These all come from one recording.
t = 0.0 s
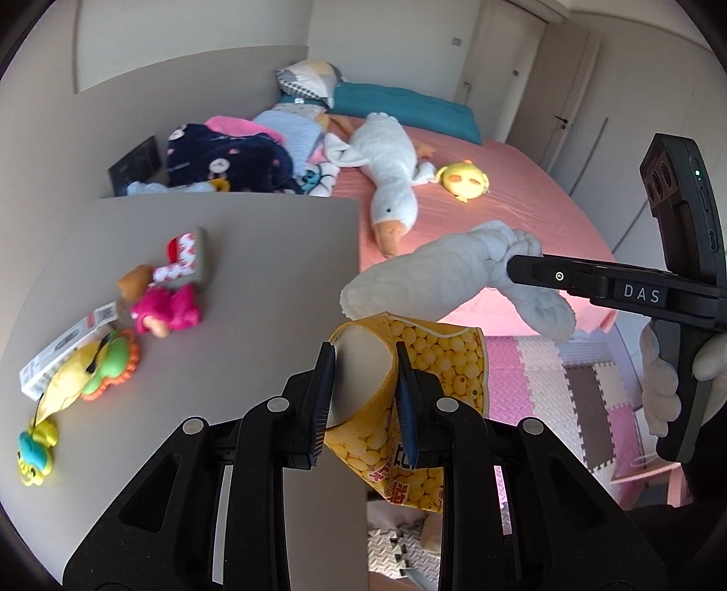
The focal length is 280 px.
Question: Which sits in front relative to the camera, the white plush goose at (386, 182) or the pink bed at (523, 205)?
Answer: white plush goose

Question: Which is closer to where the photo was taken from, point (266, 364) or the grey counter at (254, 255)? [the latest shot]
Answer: point (266, 364)

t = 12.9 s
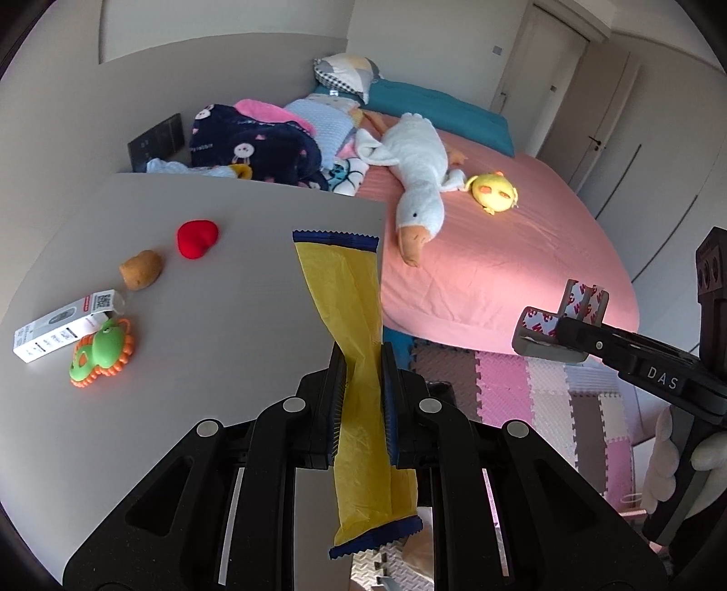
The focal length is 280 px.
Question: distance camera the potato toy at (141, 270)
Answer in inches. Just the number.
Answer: 7.8

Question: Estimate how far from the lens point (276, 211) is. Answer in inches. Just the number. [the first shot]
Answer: 13.7

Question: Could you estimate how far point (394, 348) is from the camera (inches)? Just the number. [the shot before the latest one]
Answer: 4.3

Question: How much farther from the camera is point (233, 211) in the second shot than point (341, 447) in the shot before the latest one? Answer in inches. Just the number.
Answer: 8.1

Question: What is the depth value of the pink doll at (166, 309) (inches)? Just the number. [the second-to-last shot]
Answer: 7.6

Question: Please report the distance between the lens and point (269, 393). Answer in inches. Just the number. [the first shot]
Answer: 7.8

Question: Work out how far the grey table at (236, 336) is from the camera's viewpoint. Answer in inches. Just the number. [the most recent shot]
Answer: 8.2

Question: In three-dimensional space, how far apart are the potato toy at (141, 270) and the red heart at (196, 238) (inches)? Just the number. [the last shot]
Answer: 2.6

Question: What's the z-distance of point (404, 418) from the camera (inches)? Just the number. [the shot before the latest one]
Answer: 3.2

